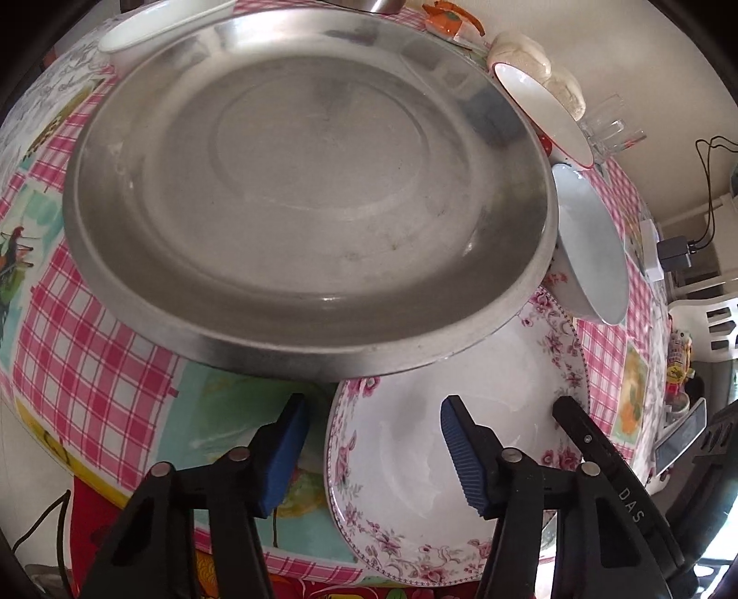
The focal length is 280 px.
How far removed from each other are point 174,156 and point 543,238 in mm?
172

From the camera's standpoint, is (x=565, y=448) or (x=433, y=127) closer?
(x=433, y=127)

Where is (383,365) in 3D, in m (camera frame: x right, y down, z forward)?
(0.003, 0.010, 0.071)

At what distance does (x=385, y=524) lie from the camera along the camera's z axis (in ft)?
0.385

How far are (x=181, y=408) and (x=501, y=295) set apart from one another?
139 millimetres

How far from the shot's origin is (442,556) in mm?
119

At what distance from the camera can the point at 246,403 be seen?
0.113m

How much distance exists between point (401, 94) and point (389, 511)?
0.771 ft

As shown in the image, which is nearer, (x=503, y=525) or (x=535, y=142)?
(x=503, y=525)

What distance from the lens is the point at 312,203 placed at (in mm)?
111

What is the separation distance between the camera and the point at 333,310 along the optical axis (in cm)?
10.0

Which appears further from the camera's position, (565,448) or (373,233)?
(565,448)

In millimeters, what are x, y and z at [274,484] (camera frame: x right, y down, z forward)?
(-30, 48, 71)

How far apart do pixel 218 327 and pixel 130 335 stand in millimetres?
88

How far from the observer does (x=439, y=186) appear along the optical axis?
0.429ft

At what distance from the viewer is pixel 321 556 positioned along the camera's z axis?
0.363ft

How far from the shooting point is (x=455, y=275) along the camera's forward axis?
11.3 cm

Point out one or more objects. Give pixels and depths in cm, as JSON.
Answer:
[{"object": "big steel basin", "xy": [305, 184], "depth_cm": 11.1}]
